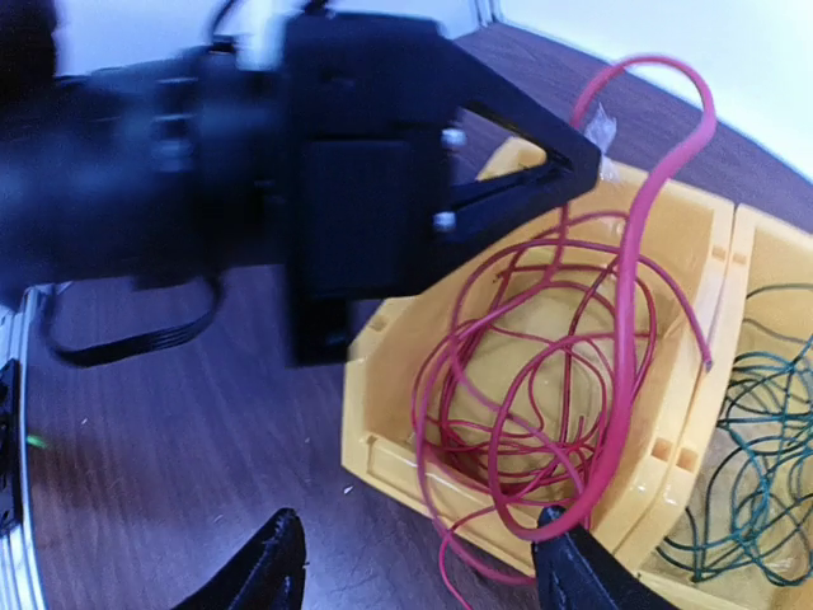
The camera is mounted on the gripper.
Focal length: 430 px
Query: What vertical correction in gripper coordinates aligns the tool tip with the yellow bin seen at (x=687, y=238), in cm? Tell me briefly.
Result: Move the gripper 4.6 centimetres up.
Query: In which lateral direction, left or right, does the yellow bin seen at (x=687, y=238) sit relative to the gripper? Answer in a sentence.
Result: In this image, the yellow bin seen at (x=687, y=238) sits on the gripper's right.
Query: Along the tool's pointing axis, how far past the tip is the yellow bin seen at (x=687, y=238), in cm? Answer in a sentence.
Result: Ignoring sideways offset, the yellow bin seen at (x=687, y=238) is ahead of the fingertips along the approach axis by 10.6 centimetres.
